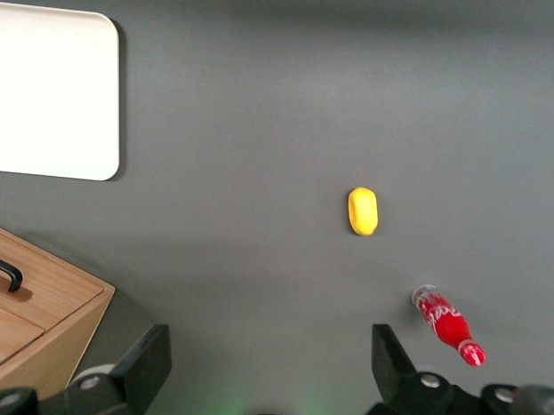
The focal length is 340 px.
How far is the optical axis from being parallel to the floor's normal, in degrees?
11
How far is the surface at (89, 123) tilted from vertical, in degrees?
89
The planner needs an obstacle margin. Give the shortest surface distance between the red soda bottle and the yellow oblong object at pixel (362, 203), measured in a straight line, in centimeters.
14.9
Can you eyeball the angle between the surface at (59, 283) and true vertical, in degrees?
1
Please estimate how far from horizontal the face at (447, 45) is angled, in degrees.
0
